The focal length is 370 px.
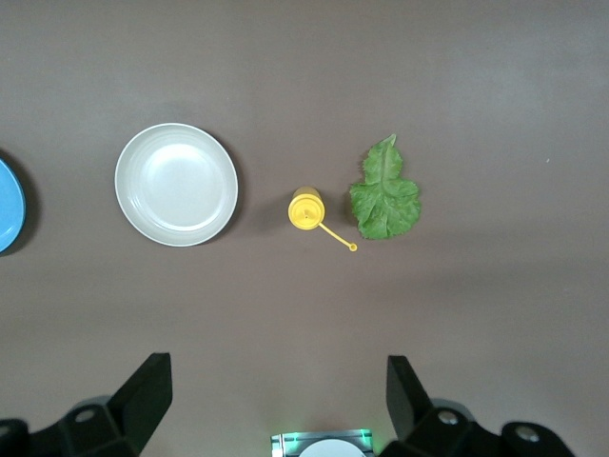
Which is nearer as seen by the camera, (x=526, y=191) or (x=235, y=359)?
(x=526, y=191)

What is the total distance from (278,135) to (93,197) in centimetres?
33.0

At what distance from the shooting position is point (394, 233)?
626mm

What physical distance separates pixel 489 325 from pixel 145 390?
2.224ft

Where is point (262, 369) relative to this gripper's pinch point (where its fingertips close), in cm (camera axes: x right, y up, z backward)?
(-7.3, -20.2, -52.2)

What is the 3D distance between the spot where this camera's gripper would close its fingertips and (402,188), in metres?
0.48

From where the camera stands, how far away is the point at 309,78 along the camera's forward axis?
581 mm

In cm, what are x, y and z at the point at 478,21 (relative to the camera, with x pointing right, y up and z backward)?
(26.5, 32.2, -56.3)

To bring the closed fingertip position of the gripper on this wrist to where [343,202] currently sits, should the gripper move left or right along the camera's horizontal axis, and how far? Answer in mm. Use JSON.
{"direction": "right", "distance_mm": 73}

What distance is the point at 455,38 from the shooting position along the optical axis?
568 millimetres

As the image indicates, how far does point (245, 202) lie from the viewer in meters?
0.62

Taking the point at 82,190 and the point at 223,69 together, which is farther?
the point at 82,190

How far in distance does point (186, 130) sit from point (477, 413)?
2.429 feet

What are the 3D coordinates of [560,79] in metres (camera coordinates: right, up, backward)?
(0.405, 0.240, -0.581)

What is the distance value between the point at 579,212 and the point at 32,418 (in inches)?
42.35

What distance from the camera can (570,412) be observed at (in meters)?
0.71

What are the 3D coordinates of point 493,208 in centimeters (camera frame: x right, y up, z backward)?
(31.8, 3.6, -62.4)

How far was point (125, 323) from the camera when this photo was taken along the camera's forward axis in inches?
26.24

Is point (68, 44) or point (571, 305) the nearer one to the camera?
point (68, 44)

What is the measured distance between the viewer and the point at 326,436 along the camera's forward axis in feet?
2.34

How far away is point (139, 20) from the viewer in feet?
1.85

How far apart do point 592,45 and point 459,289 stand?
17.30 inches

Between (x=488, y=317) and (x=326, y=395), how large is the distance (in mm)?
333

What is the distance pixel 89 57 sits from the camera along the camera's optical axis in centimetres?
57.3

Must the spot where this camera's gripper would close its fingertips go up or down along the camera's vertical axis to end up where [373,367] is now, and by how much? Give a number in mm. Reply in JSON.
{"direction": "down", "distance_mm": 198}
